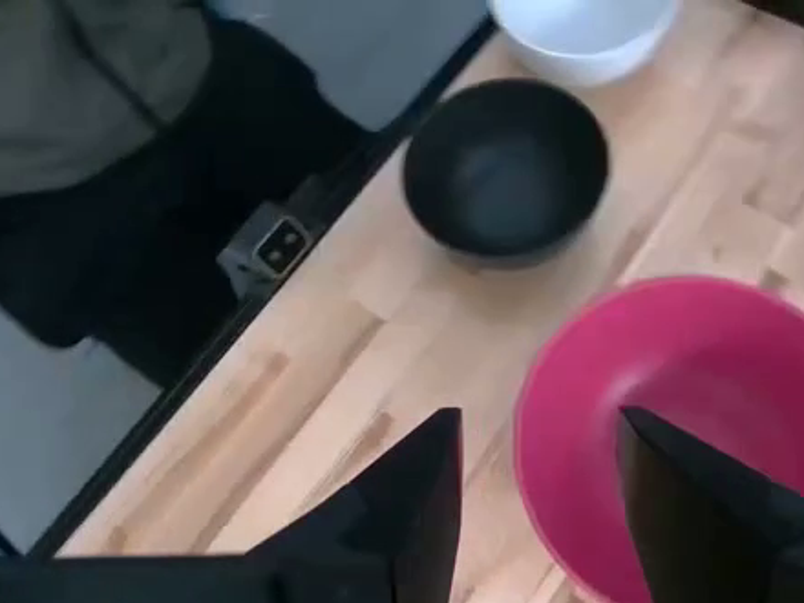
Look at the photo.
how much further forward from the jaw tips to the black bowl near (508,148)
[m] 0.397 metres
